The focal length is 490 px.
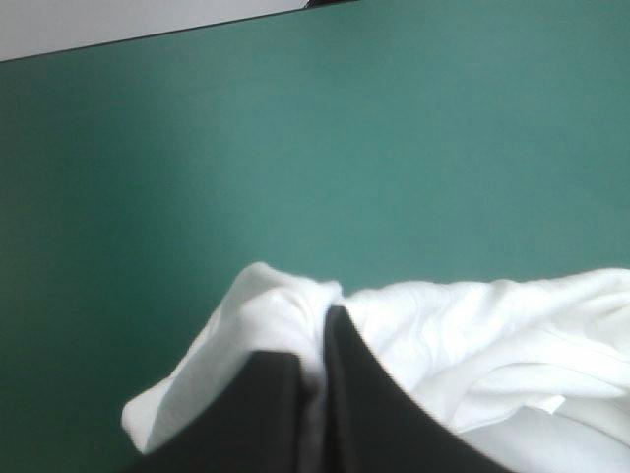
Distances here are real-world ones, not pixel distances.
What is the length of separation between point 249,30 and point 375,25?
96mm

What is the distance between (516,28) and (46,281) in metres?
0.38

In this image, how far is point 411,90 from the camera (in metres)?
0.35

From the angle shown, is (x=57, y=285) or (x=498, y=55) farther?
(x=498, y=55)

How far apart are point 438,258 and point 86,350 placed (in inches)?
8.19

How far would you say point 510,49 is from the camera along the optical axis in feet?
1.23

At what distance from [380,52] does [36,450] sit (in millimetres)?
326

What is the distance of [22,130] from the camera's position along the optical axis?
1.031 ft

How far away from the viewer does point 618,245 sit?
31.5 centimetres

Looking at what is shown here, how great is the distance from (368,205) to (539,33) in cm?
21.0

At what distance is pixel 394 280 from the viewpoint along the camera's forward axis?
29.3cm

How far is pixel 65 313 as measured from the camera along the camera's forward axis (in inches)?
10.65

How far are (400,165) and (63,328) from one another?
0.736 feet

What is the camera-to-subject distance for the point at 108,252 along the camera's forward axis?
0.940ft

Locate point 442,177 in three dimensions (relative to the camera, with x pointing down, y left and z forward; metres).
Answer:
(-0.023, -0.088, 0.325)

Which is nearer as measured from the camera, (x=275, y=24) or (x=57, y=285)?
(x=57, y=285)

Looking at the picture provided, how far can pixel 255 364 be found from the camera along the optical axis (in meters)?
0.09

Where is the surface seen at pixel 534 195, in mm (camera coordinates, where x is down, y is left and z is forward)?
(-11, -148, 325)

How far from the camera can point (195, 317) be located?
0.903ft

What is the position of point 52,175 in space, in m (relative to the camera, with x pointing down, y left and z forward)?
(-0.023, 0.159, 0.303)
